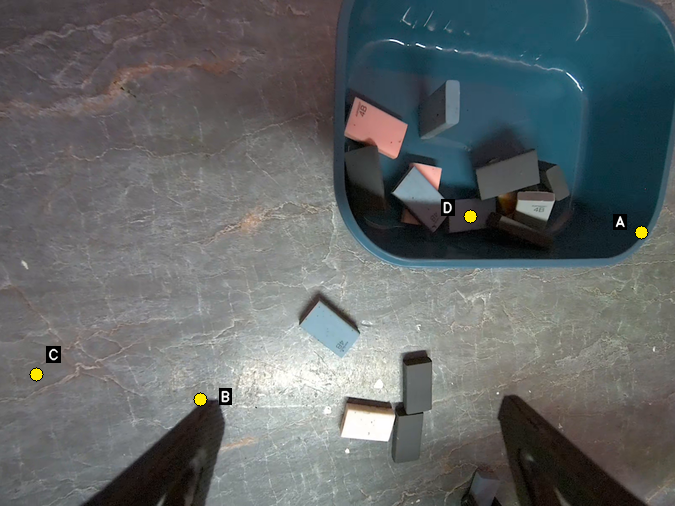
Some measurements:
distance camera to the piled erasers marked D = 23cm
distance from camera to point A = 19cm
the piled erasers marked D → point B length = 25cm
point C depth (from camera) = 21cm
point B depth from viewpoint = 23cm
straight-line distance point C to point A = 44cm
